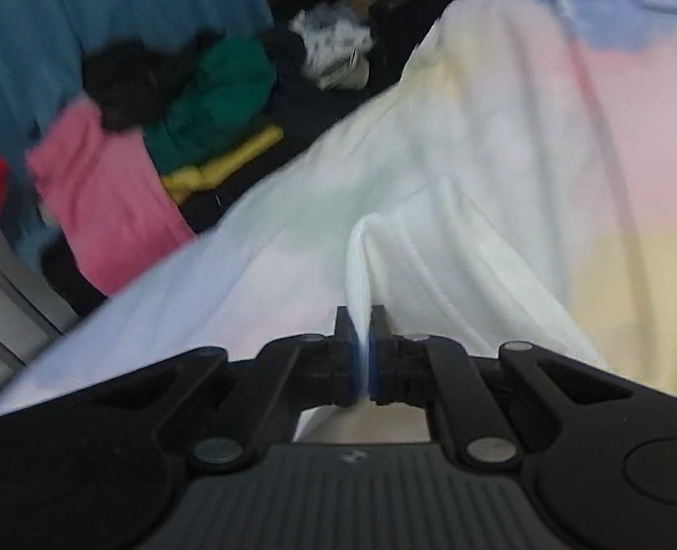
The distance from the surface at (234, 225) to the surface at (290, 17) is 116 centimetres.
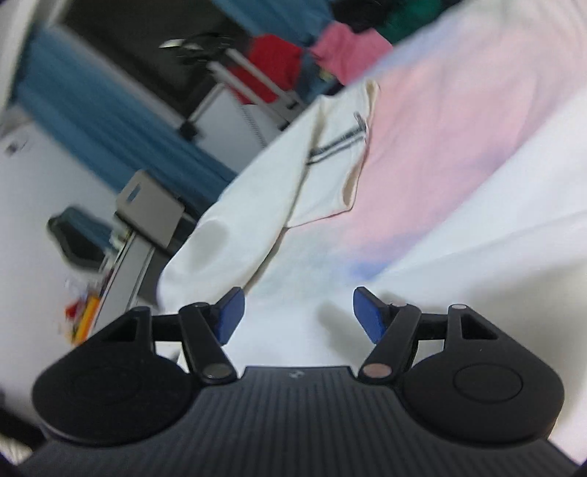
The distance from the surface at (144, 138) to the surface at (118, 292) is 105 centimetres.
